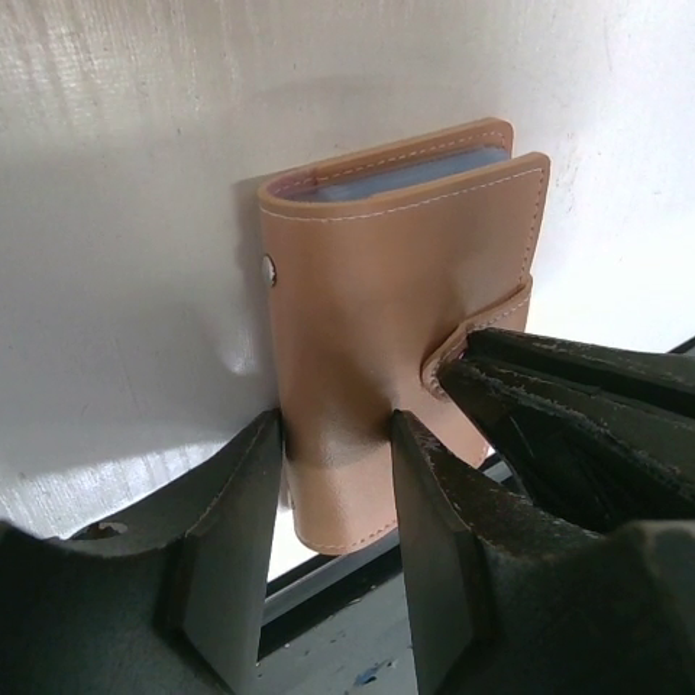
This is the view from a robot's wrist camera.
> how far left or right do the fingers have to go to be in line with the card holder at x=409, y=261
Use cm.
Probably 1.7 cm right.
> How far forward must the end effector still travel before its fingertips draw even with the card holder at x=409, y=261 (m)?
Roughly 0.014 m.
